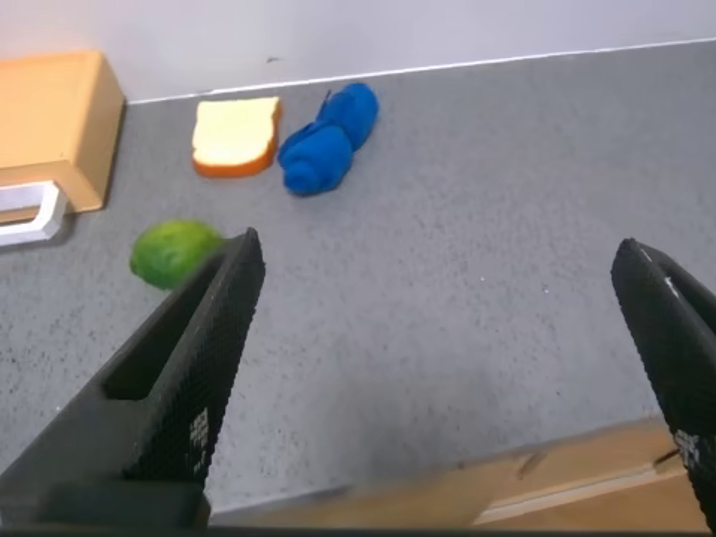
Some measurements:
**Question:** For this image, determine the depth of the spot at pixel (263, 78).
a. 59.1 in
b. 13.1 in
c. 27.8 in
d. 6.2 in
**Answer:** c

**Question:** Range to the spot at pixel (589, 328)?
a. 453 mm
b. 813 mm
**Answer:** a

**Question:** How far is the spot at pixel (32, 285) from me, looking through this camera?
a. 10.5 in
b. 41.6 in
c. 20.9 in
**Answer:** c

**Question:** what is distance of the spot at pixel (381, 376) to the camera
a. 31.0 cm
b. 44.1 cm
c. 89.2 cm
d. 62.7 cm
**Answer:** b

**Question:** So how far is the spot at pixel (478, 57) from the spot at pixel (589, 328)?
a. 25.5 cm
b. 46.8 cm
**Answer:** b

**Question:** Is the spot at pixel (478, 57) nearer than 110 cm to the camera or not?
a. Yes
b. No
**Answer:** a

